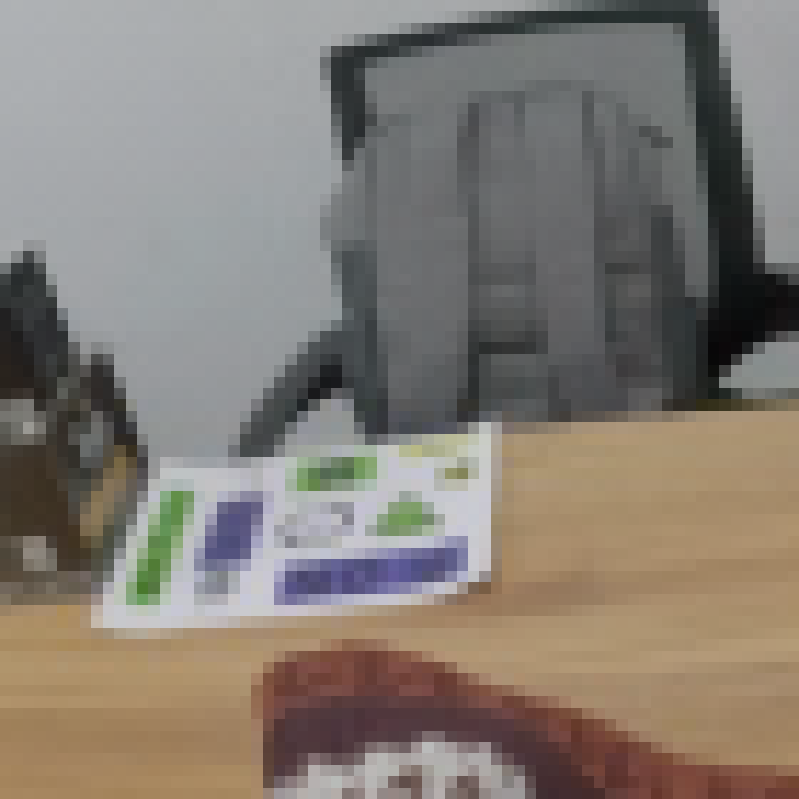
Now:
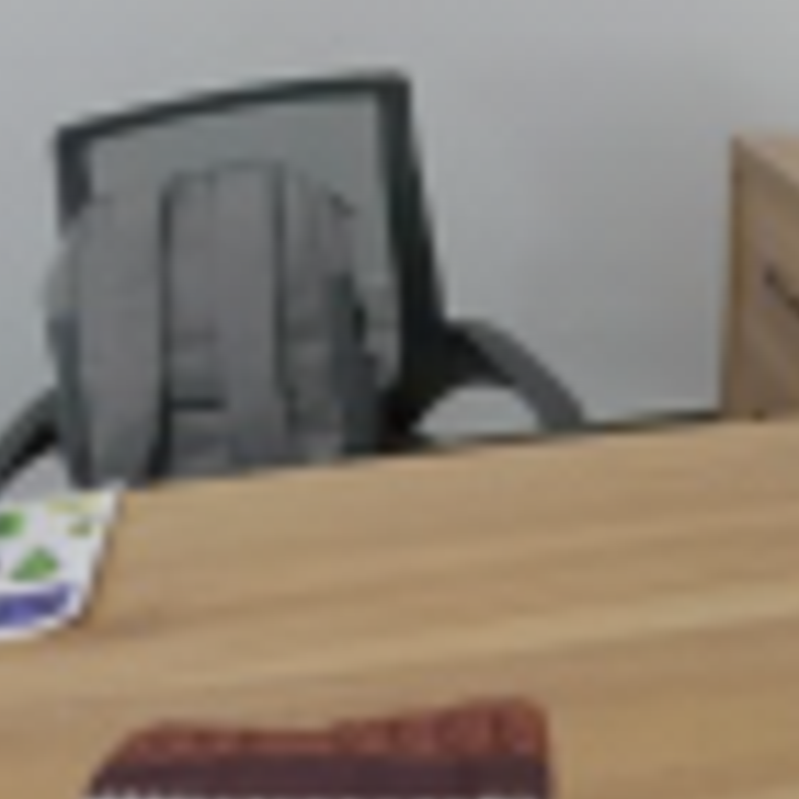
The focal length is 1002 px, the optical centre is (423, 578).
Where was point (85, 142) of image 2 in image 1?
[362, 63]
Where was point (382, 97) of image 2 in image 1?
[687, 25]
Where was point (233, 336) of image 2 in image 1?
[553, 271]
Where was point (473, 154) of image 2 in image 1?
[744, 96]
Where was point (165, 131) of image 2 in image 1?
[454, 51]
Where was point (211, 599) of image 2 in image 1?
[643, 562]
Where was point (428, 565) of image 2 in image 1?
out of view
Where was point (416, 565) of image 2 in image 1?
out of view
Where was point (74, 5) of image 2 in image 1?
out of view
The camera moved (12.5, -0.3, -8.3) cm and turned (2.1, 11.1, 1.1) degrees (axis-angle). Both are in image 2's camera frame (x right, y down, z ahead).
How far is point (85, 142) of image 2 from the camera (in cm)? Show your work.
Same point in image 1: (362, 63)
Lens distortion: too large to triangulate
Depth ≈ 100.8 cm
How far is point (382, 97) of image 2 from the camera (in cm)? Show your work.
Same point in image 1: (687, 25)
Lens distortion: too large to triangulate
Depth ≈ 102.8 cm
